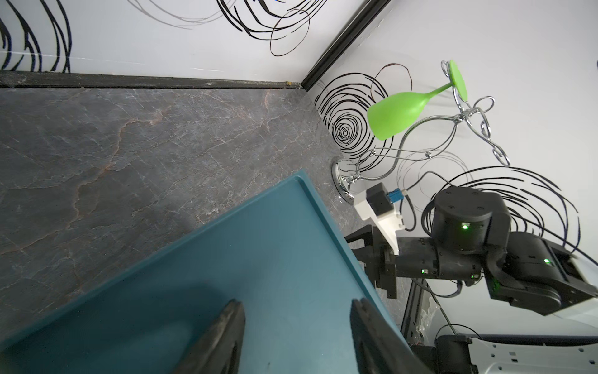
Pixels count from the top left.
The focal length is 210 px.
further back: point 424,26 or point 164,37:
point 424,26
point 536,191 depth (from camera) (cm):
52.6
range to point 532,272 (cm):
23.4
point 164,37 ↔ point 100,68 distance (cm):
10.7
point 439,262 distance from viewpoint (cm):
27.6
point-to-point distance point 424,26–point 439,262 (cm):
58.3
